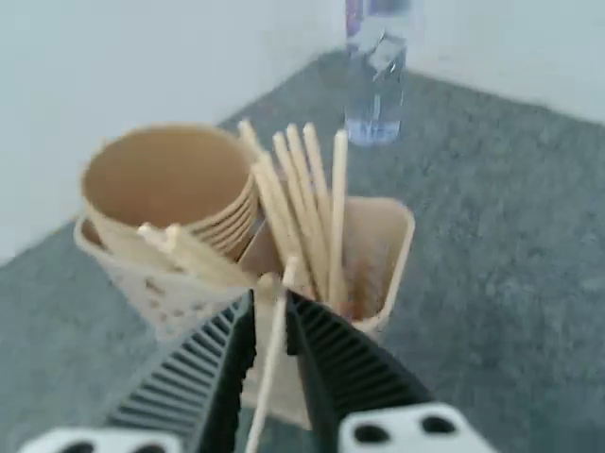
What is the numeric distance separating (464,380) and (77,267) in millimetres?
328

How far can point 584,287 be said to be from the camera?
33.6 centimetres

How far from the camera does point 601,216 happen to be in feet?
1.264

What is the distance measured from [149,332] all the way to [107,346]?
0.032 meters

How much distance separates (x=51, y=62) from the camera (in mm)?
356

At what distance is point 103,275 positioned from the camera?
14.63 inches

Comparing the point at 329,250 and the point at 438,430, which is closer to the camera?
the point at 438,430

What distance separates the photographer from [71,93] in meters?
0.378

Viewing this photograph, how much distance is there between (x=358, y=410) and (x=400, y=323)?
253 mm

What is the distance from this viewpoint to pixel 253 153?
0.660ft

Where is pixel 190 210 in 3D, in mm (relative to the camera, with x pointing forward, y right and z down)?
(234, -61, -9)

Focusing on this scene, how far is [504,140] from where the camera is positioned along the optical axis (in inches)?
18.47

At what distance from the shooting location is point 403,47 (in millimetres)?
420

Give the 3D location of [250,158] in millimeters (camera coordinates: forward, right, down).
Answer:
(202, -24, -33)

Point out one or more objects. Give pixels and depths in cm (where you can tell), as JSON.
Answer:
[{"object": "clear plastic bottle", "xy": [376, 65]}, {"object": "basket", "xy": [382, 250], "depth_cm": 21.8}, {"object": "cups", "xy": [170, 185], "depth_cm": 22.4}]

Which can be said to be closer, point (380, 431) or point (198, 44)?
point (380, 431)

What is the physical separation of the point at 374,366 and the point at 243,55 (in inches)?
19.82

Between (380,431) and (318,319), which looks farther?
(318,319)
